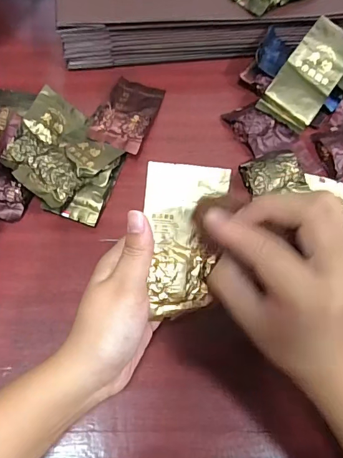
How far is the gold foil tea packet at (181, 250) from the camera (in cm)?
28.8
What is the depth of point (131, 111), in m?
0.439
